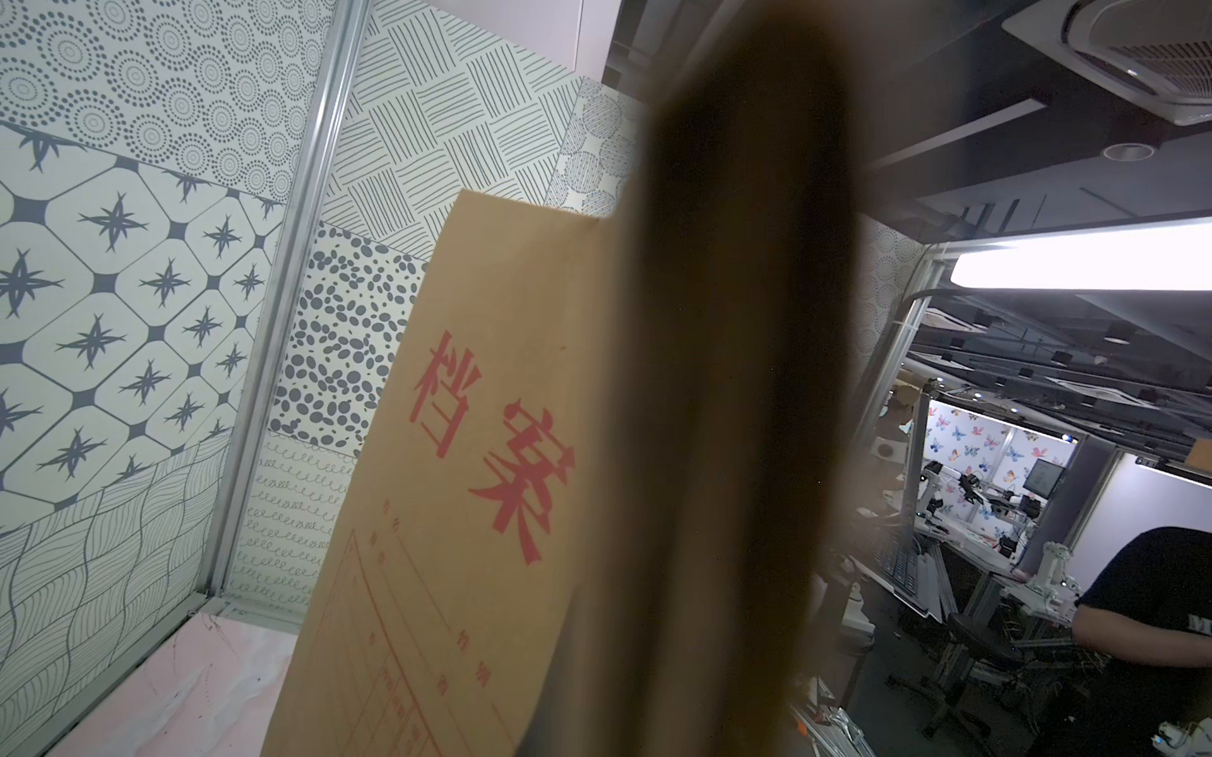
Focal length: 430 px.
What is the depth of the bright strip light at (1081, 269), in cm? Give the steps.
Physical span ≈ 7.0 cm
Opposite edges: (1081, 233), (1081, 289)
Span in the image = 289 - 233 = 56 px
Distance from the camera = focal length * physical span / span in the image = 430 * 7.0 / 56 = 53.8 cm
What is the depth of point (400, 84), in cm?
64.1
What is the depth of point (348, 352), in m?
0.70
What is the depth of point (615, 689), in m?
0.07
